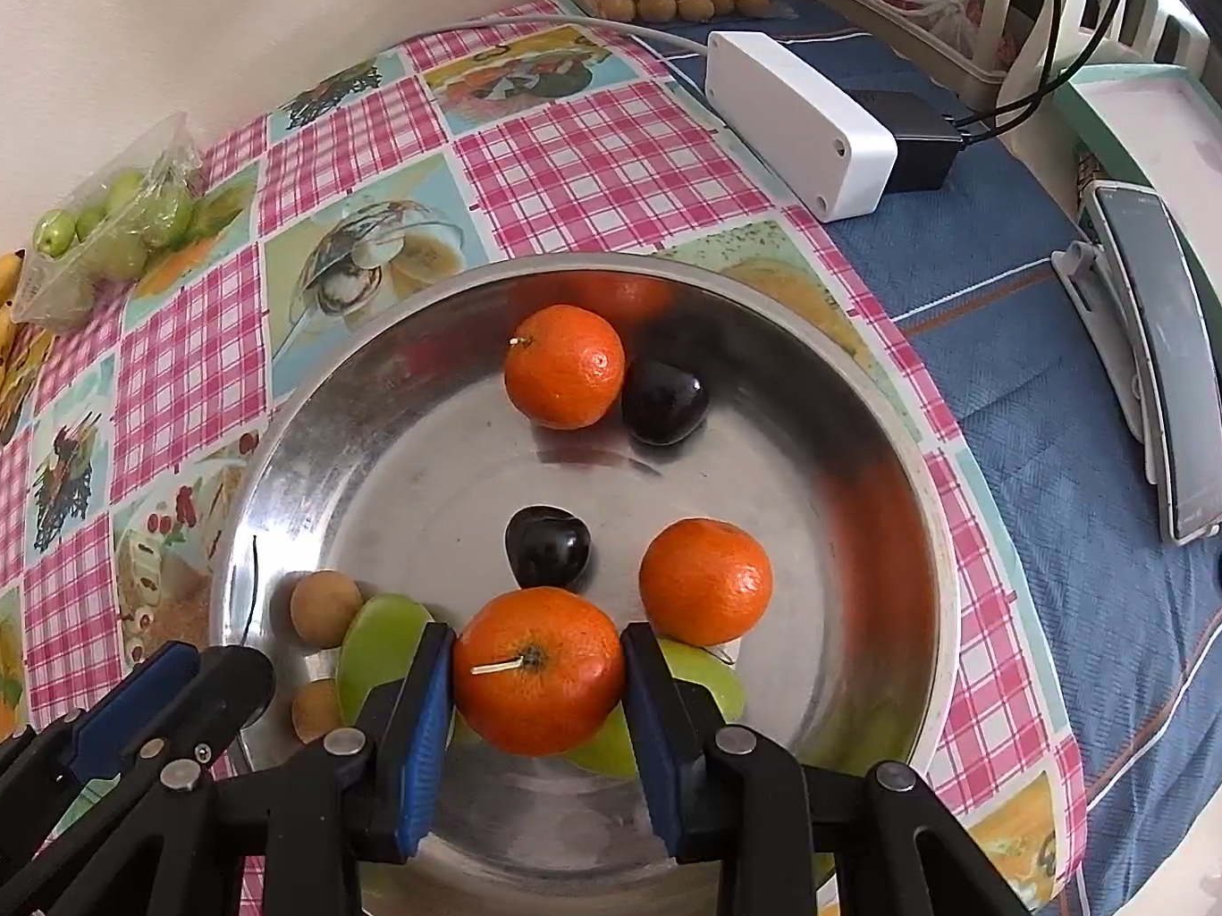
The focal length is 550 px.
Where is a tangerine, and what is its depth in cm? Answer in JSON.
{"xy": [705, 575], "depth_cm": 13.5}
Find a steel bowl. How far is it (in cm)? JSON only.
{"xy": [392, 470], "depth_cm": 19.9}
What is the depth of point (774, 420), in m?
0.166
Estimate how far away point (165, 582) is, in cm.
21.3
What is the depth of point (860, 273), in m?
0.183
